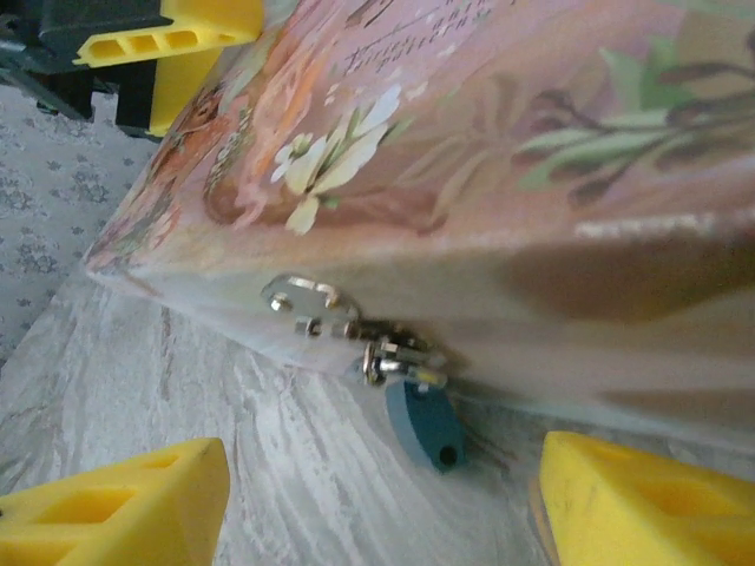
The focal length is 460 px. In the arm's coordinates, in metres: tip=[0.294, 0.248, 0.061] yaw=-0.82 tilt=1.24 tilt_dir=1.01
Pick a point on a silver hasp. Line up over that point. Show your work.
Silver hasp: at (313, 300)
Going straight down, the gripper lands at: (487, 505)
Gap right in the picture ≈ 0.006 m (as if seen from straight overhead; perspective puts the point's pixel left of the landing spot)
Gap up in the picture ≈ 0.019 m
Picture right, in the arm's axes = (cos(yaw), sin(yaw)) = (cos(-0.82), sin(-0.82)) = (0.682, -0.731)
Picture up, in the arm's axes = (-sin(yaw), cos(yaw)) = (0.731, 0.682)
Move = gap right × picture right + gap up × picture up = 0.006 × (0.682, -0.731) + 0.019 × (0.731, 0.682) = (0.018, 0.009) m
Goal = tip + move = (0.294, 0.248) + (0.018, 0.009) = (0.312, 0.257) m
Length of the move = √(0.018² + 0.009²) = 0.02012 m
Already lined up (within 0.02 m)? 0.02012 ≥ 0.02, so no
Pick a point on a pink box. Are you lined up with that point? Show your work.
Pink box: at (497, 142)
Going straight down, the gripper lands at: (487, 505)
Gap right in the picture ≈ 0.049 m
Gap up in the picture ≈ 0.017 m
Picture right, in the arm's axes = (cos(yaw), sin(yaw)) = (cos(-0.82), sin(-0.82)) = (0.682, -0.731)
Picture up, in the arm's axes = (-sin(yaw), cos(yaw)) = (0.731, 0.682)
Move = gap right × picture right + gap up × picture up = 0.049 × (0.682, -0.731) + 0.017 × (0.731, 0.682) = (0.046, -0.024) m
Goal = tip + move = (0.294, 0.248) + (0.046, -0.024) = (0.340, 0.224) m
Length of the move = √(0.046² + (-0.024)²) = 0.052 m
Lined up (within 0.02 m)? 0.052 ≥ 0.02, so no
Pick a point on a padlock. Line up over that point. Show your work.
Padlock: at (424, 426)
Going straight down, the gripper lands at: (487, 505)
Gap right in the picture ≈ -0.003 m
Gap up in the picture ≈ 0.015 m
Picture right, in the arm's axes = (cos(yaw), sin(yaw)) = (cos(-0.82), sin(-0.82)) = (0.682, -0.731)
Picture up, in the arm's axes = (-sin(yaw), cos(yaw)) = (0.731, 0.682)
Move = gap right × picture right + gap up × picture up = -0.003 × (0.682, -0.731) + 0.015 × (0.731, 0.682) = (0.009, 0.012) m
Goal = tip + move = (0.294, 0.248) + (0.009, 0.012) = (0.303, 0.260) m
Length of the move = √(0.009² + 0.012²) = 0.015 m
Already lined up (within 0.02 m)? 0.015 < 0.02, so yes
